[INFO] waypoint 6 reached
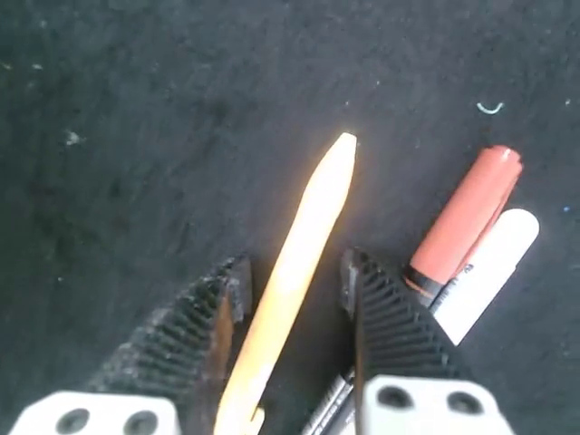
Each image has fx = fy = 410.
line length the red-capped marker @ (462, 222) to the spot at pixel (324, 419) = 8 cm
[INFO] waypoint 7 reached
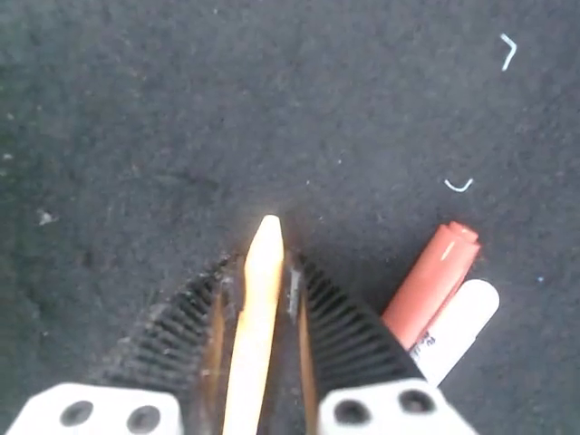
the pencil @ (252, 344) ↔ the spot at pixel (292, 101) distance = 7 cm
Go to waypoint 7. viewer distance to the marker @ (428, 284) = 12 cm
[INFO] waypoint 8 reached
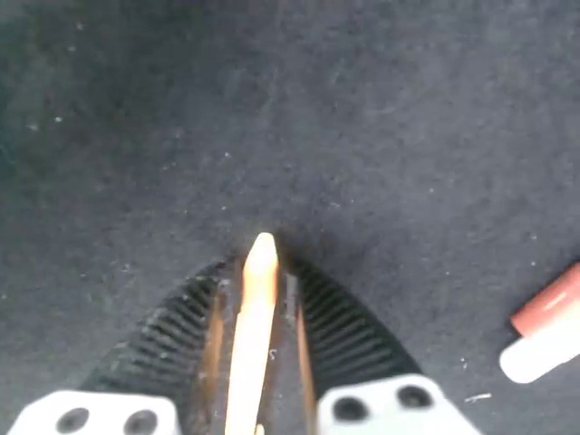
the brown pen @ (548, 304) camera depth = 12 cm
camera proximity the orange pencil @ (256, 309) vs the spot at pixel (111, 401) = the spot at pixel (111, 401)
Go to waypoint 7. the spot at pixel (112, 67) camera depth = 10 cm
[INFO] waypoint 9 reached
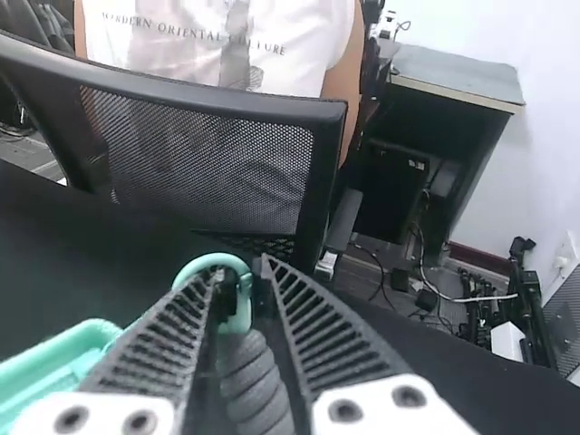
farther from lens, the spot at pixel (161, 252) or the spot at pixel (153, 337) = the spot at pixel (161, 252)
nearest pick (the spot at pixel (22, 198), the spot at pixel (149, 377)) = the spot at pixel (149, 377)
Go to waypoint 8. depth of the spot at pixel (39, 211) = 12 cm
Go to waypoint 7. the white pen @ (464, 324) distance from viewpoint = 12 cm
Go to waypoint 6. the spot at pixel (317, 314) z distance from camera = 13 cm
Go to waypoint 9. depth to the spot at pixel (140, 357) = 9 cm
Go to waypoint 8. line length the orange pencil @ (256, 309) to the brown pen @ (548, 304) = 9 cm
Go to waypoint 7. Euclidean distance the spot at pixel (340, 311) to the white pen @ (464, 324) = 4 cm
